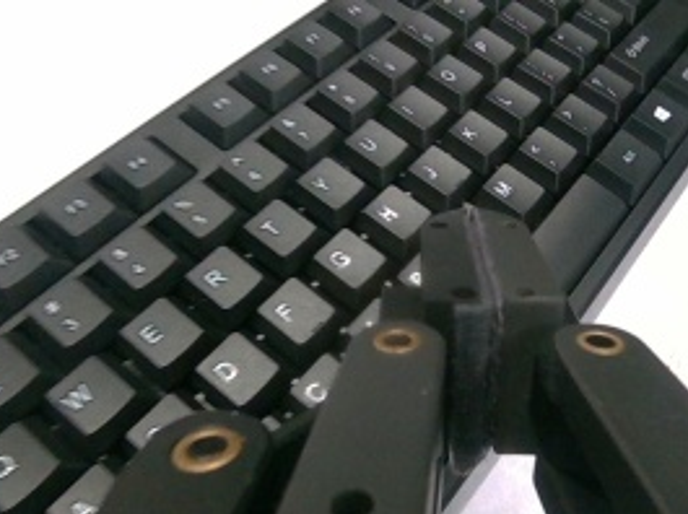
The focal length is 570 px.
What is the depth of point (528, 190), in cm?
15.6
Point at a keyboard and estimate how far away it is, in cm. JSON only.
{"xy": [162, 297], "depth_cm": 13.4}
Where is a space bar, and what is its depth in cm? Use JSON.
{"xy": [572, 237], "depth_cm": 15.3}
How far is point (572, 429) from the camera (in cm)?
7.4
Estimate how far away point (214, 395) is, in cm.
12.3
